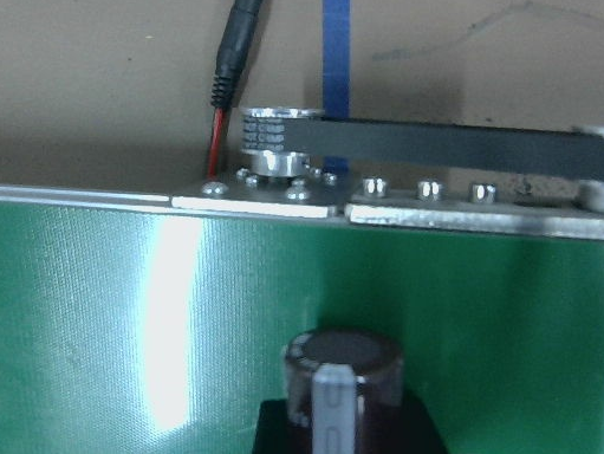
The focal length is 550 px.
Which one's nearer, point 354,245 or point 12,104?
point 354,245
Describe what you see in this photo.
A dark, rounded object is near the bottom of the view over a shiny green surface, with a metal rail, a pulley with a black belt, and a cable beyond it.
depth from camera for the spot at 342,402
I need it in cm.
12.5
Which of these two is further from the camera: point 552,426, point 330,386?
point 552,426
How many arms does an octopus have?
An octopus has eight arms.
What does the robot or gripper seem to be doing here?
It seems to be handling or reaching for a dark, rounded object over a green conveyor-like surface, though the exact goal isn't clear.
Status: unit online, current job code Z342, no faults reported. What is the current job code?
The current job code is Z342.
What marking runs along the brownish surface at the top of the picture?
A straight blue stripe runs up and down across it.
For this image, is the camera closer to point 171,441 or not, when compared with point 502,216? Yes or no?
no
